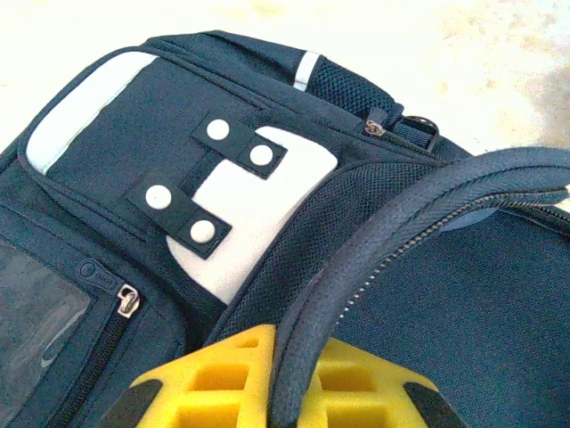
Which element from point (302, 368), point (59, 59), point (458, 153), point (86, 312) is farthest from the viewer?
point (59, 59)

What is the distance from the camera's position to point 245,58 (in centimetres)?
26.1

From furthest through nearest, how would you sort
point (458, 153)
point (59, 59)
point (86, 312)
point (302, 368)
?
point (59, 59) → point (458, 153) → point (86, 312) → point (302, 368)

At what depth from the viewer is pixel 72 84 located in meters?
0.24

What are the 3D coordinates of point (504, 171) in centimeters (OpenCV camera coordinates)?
(4.5, -0.9, 6.9)

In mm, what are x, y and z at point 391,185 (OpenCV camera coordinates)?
(63, -17, 197)

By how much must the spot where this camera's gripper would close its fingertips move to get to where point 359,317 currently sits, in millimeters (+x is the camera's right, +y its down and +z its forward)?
(37, 14, 73)

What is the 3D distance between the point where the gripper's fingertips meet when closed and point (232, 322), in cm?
8.1

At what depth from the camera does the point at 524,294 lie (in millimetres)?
172

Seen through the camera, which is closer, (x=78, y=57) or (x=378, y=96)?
(x=378, y=96)

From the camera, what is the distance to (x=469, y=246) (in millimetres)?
179

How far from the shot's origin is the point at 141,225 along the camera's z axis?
7.84 inches

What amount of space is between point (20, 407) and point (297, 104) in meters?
0.23

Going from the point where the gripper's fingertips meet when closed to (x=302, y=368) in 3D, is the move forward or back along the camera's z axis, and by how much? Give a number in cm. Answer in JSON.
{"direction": "back", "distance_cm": 3.2}

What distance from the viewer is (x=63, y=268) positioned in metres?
0.19

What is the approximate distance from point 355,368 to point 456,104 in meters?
0.33

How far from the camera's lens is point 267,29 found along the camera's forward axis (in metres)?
0.36

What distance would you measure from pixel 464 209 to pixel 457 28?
0.40 metres

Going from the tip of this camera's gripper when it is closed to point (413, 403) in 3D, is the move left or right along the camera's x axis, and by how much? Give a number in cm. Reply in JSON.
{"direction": "right", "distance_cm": 2.2}

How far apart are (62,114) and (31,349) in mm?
143

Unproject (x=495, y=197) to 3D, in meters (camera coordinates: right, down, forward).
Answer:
(0.044, -0.004, 0.070)

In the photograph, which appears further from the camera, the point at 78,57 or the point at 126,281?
the point at 78,57

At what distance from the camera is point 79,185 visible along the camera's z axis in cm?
20.8

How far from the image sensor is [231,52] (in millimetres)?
260

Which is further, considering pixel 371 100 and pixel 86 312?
pixel 371 100

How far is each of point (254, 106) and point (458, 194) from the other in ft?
0.62

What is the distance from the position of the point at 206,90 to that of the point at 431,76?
9.20 inches
